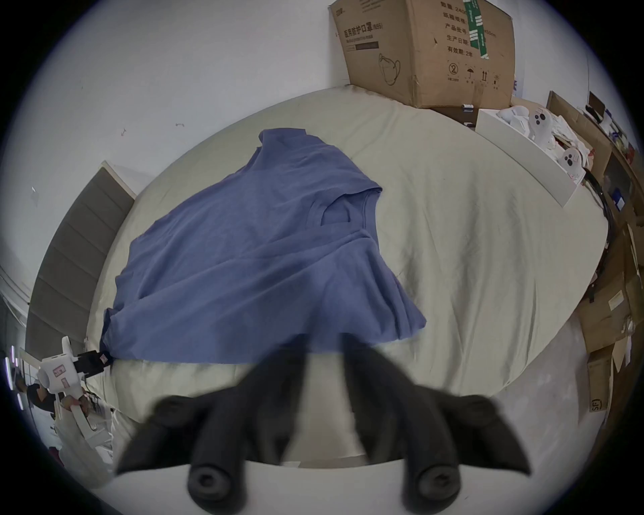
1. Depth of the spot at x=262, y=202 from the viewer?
282 mm.
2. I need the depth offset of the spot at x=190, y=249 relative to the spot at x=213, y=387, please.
119 mm.
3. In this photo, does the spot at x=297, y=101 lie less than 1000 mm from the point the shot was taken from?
Yes.
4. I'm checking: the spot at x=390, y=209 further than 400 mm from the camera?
No.
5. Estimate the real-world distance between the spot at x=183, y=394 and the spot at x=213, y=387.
59 mm.
